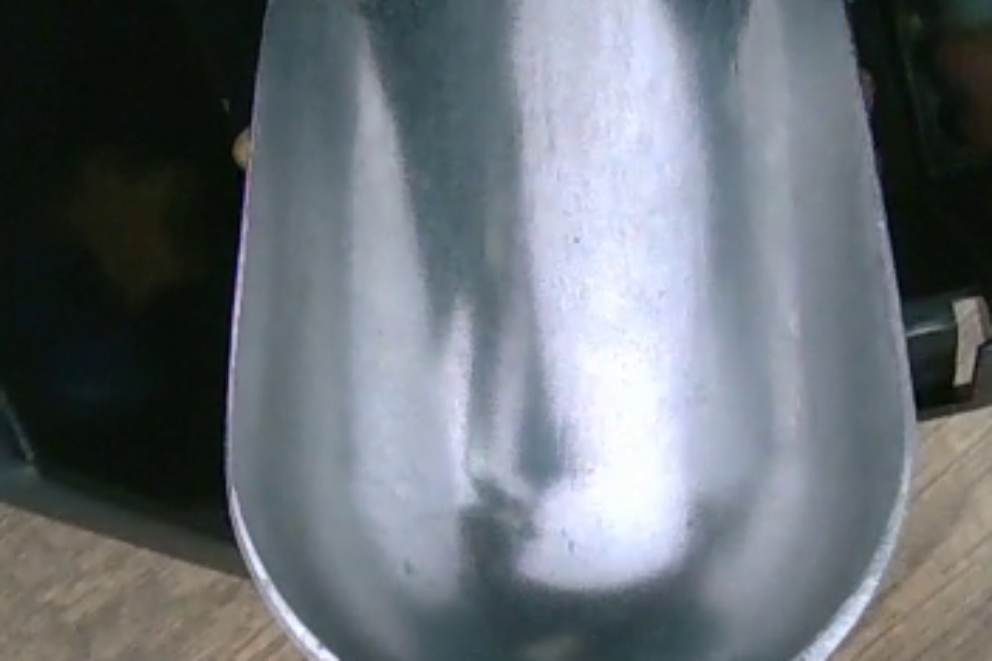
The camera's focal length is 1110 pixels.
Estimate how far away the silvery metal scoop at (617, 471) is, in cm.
10.5
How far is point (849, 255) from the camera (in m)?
0.105
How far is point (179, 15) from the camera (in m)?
0.168
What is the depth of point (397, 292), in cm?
11.2
